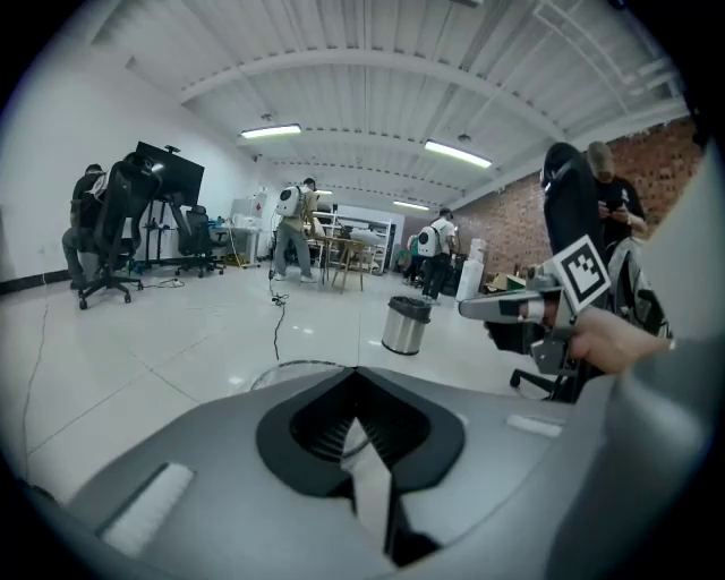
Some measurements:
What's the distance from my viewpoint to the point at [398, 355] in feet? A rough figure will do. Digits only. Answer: 3
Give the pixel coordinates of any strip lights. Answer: [459, 153]
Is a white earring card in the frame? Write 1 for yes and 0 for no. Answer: 0
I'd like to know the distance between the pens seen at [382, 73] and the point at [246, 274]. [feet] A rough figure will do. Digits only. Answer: pens not found
